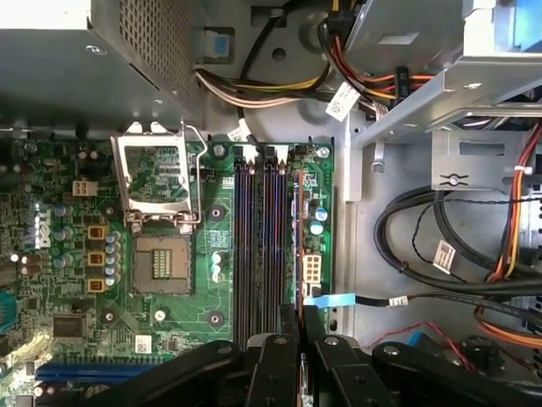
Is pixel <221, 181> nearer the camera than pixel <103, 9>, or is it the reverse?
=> pixel <103, 9>
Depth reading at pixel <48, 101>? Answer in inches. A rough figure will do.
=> approx. 7 inches
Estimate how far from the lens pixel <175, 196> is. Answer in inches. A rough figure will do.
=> approx. 10 inches
